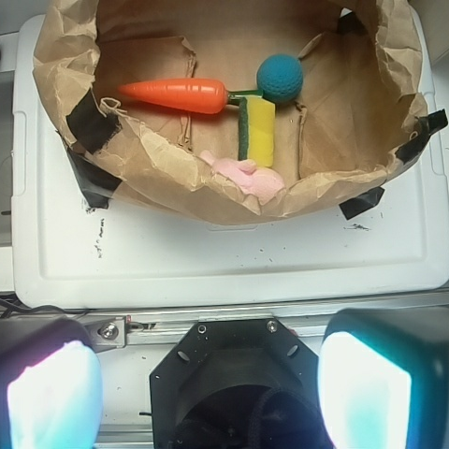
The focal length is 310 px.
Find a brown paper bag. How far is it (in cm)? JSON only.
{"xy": [194, 191], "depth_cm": 16.6}
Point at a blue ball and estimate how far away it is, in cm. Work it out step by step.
Position in the image: (280, 76)
Opposite edges: (279, 54), (279, 104)
Size in pixels = 104 - 54 = 50 px
Real size: about 4.1 cm
Depth = focal length * real size / size in pixels = 310 * 4.1 / 50 = 25.4 cm
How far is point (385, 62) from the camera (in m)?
0.196
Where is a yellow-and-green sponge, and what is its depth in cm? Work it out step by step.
Position in the image: (255, 130)
Opposite edges: (256, 94), (256, 163)
Size in pixels = 163 - 94 = 69 px
Real size: about 5.5 cm
Depth = focal length * real size / size in pixels = 310 * 5.5 / 69 = 24.7 cm
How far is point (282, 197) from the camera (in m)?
0.158
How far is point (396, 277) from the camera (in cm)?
27.7
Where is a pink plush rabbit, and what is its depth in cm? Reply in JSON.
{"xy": [241, 175], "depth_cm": 24.8}
